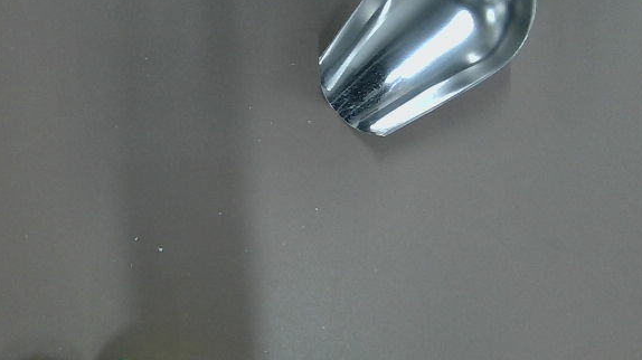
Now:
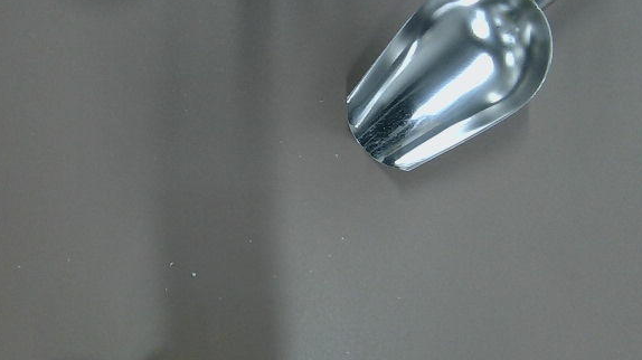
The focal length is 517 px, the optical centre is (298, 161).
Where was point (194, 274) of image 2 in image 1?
[160, 249]
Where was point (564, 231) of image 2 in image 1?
[545, 198]
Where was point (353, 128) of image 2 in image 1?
[326, 91]
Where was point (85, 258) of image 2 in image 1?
[44, 234]
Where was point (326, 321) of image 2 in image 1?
[300, 295]
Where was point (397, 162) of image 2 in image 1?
[372, 127]
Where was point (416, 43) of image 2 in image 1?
out of view
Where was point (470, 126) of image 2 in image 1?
[448, 88]
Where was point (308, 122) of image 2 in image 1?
[278, 86]
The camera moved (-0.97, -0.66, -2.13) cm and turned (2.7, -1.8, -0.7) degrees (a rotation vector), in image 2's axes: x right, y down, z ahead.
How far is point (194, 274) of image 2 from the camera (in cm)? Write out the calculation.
In image 1: (160, 249)
Lens distortion: small
Without the rotation = (160, 249) rotated by (-2.7, 1.8, 0.7) degrees = (175, 272)
Shift in x = 175 − 194 = -19 px
Pixels from centre = 175 − 298 = -123 px
Depth = (focal length × move right − pixels from centre × move ahead) ÷ shift = (517 × (-0.97) − (-123) × (-2.13)) ÷ (-19) = (-501.49 − 261.99) ÷ (-19) = -763.48 ÷ (-19) = 40.2 cm
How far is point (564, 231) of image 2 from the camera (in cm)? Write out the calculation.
In image 1: (545, 198)
Lens distortion: small
Without the rotation = (545, 198) rotated by (-2.7, 1.8, 0.7) degrees = (566, 227)
Shift in y = 227 − 231 = -4 px, too small to triangulate
Depth ≈ 38.5 cm
